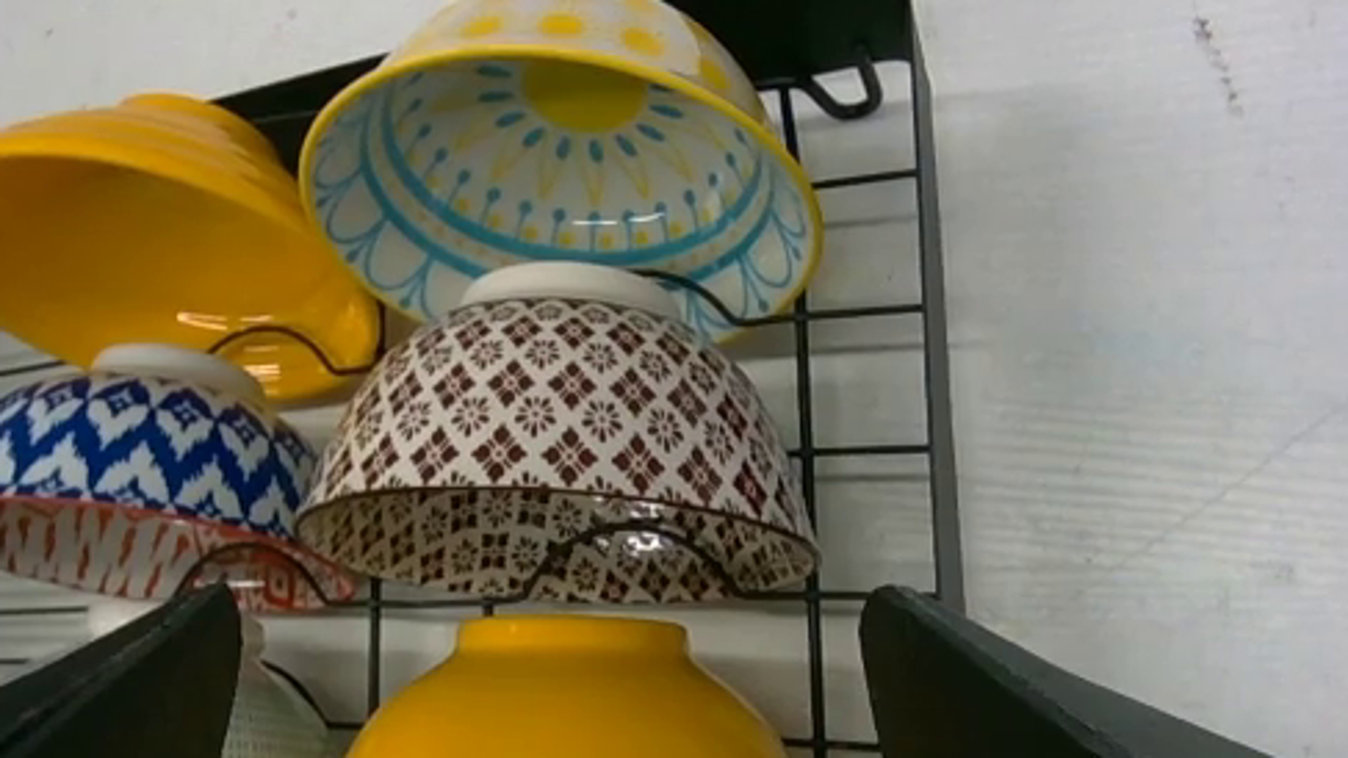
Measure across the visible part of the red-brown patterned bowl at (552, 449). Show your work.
Real size ~ 8.8 cm
Edges: (339, 432), (776, 432)
Apparent size = 776 - 339 = 437 px
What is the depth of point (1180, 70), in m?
0.268
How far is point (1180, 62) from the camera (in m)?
0.269
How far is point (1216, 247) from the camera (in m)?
0.260
